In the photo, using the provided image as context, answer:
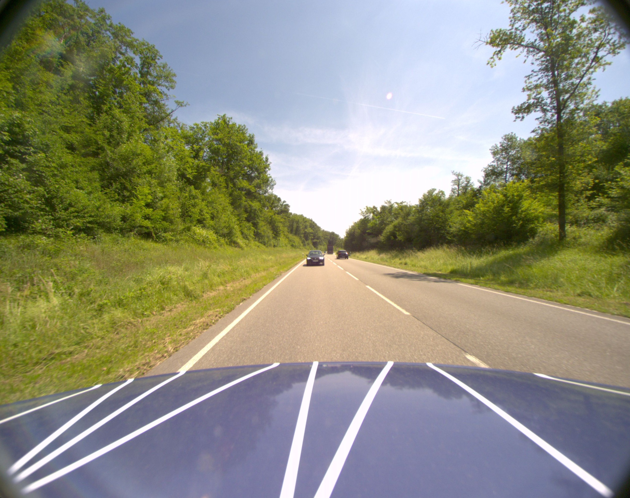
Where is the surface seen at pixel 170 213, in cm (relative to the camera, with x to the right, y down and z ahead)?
(-956, -252, 1451)

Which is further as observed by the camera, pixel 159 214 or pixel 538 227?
pixel 538 227

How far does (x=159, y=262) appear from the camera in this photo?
11.0m

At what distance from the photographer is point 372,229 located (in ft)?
171

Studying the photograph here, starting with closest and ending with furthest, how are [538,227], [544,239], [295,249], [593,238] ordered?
1. [593,238]
2. [544,239]
3. [538,227]
4. [295,249]

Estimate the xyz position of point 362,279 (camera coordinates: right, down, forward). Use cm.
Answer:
(252, 151, 1200)

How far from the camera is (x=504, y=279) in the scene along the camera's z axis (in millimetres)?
10108

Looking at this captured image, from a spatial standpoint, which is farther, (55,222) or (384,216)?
(384,216)

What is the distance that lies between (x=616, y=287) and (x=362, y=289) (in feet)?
27.7

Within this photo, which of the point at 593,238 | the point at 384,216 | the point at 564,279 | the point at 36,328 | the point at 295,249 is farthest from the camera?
the point at 295,249

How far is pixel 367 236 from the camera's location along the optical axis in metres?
52.6

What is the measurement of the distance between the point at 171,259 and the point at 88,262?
4323mm

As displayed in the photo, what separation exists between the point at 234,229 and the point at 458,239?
76.9 ft

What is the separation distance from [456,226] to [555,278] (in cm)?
1238

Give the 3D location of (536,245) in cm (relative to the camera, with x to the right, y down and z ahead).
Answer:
(1418, -39, 1425)

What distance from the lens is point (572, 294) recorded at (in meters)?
7.65

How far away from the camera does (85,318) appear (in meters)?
5.22

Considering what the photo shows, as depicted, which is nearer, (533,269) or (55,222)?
(55,222)

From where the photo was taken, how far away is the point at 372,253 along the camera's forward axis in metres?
39.0

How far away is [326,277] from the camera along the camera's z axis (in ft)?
42.2

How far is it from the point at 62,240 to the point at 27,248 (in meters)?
1.16

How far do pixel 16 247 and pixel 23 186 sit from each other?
2.06 meters

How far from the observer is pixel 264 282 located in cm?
1161
